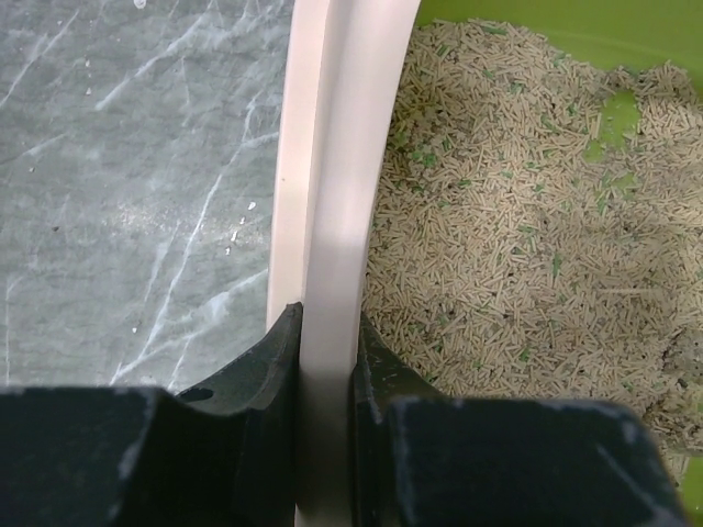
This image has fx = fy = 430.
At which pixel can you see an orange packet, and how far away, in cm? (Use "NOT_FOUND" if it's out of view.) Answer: NOT_FOUND
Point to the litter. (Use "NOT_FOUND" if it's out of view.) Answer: (516,220)
